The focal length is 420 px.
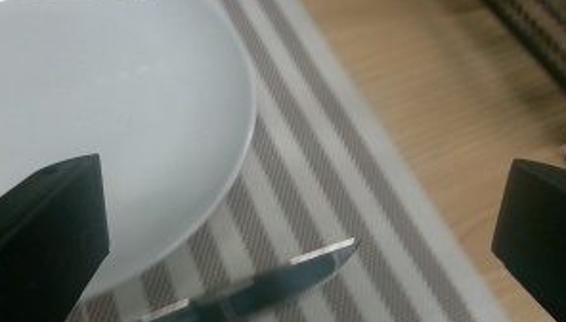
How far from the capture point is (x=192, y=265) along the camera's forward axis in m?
0.174

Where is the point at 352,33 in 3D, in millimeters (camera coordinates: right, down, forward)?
(43, -79, 260)

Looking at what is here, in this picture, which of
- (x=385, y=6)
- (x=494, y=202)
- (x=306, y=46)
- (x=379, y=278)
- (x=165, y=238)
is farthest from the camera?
(x=385, y=6)

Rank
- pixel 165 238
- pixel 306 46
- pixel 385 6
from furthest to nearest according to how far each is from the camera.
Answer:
pixel 385 6 > pixel 306 46 > pixel 165 238

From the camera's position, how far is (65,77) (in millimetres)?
209

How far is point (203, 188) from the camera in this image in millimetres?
178

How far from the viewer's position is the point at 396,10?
0.911ft

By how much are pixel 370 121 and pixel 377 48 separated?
0.057 m

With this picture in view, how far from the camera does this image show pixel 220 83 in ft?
0.692

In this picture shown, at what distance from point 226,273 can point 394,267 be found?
0.075m

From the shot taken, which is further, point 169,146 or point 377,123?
point 377,123

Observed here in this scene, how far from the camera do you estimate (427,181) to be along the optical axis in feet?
0.700

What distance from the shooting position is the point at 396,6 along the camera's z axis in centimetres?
28.0

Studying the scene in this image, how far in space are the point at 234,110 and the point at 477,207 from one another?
129 mm

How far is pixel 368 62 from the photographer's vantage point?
0.818 ft

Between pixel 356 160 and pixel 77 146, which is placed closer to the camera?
pixel 77 146

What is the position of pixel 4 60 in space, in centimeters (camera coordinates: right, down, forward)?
(-14.5, -5.2, 20.8)

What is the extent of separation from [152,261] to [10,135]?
0.100 metres

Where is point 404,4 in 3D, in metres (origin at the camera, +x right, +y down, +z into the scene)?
(0.081, -0.105, 0.282)

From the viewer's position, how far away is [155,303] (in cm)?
16.4

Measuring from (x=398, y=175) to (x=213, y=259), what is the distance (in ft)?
0.332

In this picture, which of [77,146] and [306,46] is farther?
[306,46]

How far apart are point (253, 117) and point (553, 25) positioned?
23.3cm
